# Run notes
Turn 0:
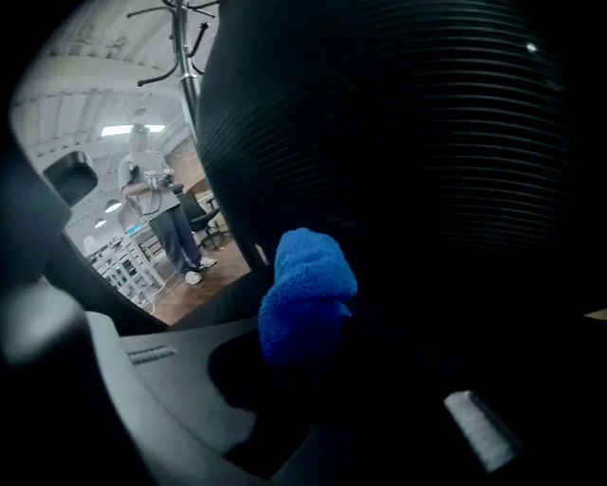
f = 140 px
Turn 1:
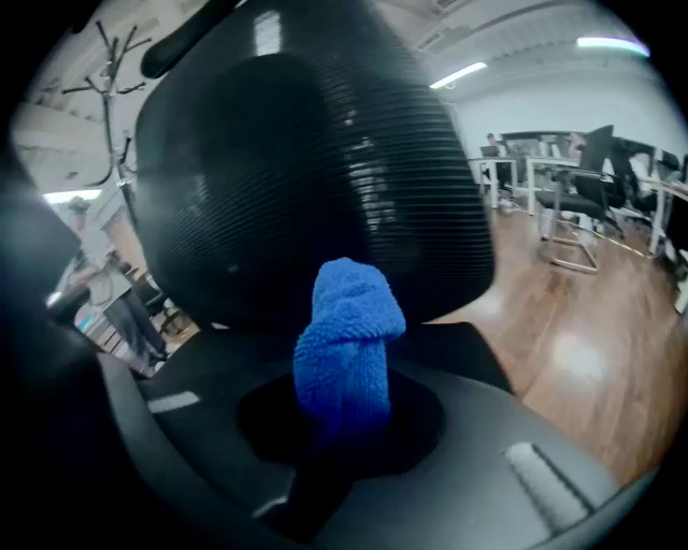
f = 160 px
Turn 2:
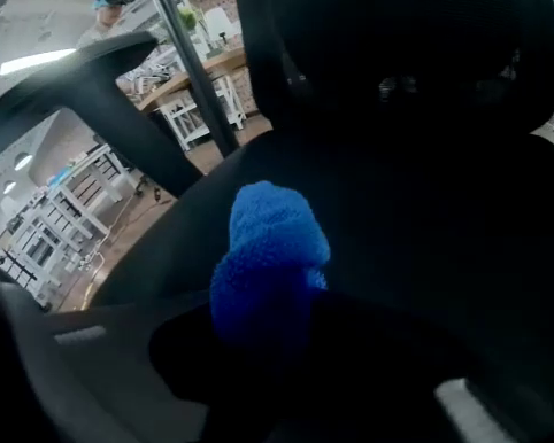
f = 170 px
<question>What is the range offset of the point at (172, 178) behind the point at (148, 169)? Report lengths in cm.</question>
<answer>2.9 centimeters.</answer>
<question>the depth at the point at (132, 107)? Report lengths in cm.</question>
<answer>14.0 centimeters.</answer>
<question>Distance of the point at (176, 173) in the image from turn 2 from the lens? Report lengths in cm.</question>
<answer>21.6 centimeters.</answer>
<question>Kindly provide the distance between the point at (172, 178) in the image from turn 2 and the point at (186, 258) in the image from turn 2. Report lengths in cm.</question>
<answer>13.9 centimeters.</answer>
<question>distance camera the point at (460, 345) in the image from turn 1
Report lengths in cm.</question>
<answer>12.5 centimeters.</answer>
